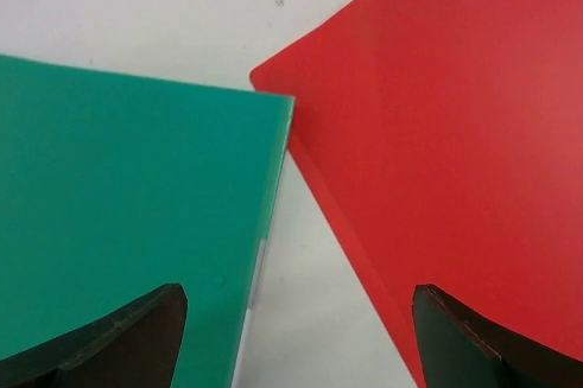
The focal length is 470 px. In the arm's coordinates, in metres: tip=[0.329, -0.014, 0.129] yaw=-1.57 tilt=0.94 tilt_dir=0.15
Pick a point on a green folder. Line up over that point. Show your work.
Green folder: at (99, 226)
Where the gripper would land: (351, 280)
Offset right in the image: about -0.159 m
Offset up in the image: about 0.034 m
Image right, in the arm's axes = (cos(yaw), sin(yaw)) = (cos(-1.57), sin(-1.57)) = (0.001, -1.000)
Image up, in the arm's axes = (-sin(yaw), cos(yaw)) = (1.000, 0.001)
Move = offset right * image right + offset up * image up = -0.159 * (0.001, -1.000) + 0.034 * (1.000, 0.001) = (0.034, 0.159) m
Goal = tip + move = (0.329, -0.014) + (0.034, 0.159) = (0.363, 0.145) m
Distance to move = sqrt(0.034^2 + 0.159^2) = 0.163 m
Lined up before moving (within 0.02 m)? 0.163 >= 0.02, so no
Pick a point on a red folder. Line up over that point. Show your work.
Red folder: at (526, 154)
Where the gripper would land: (351, 280)
Offset right in the image: about 0.098 m
Offset up in the image: about 0.069 m
Image right, in the arm's axes = (cos(yaw), sin(yaw)) = (cos(-1.57), sin(-1.57)) = (0.001, -1.000)
Image up, in the arm's axes = (-sin(yaw), cos(yaw)) = (1.000, 0.001)
Move = offset right * image right + offset up * image up = 0.098 * (0.001, -1.000) + 0.069 * (1.000, 0.001) = (0.069, -0.098) m
Goal = tip + move = (0.329, -0.014) + (0.069, -0.098) = (0.398, -0.112) m
Distance to move = sqrt(0.069^2 + (-0.098)^2) = 0.120 m
Lined up before moving (within 0.02 m)? 0.120 >= 0.02, so no
